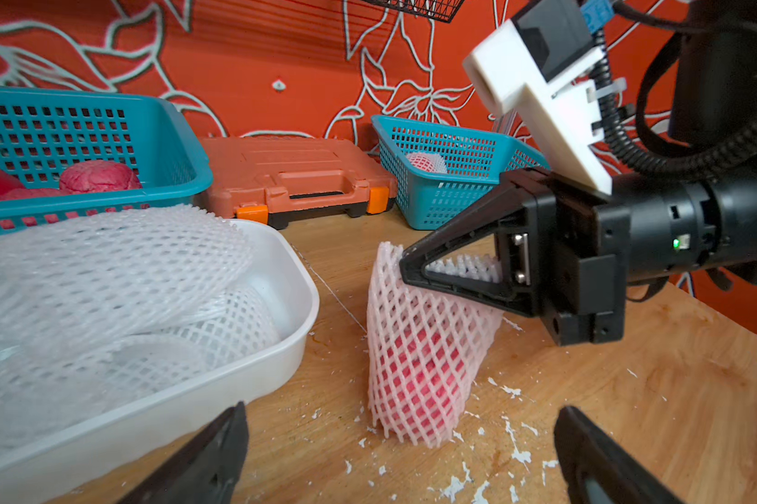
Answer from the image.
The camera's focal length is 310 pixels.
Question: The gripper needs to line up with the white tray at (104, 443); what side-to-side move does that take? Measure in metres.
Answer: left 0.157

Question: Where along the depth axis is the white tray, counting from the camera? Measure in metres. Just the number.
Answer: 0.161

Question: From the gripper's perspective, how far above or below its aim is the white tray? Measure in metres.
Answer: down 0.071

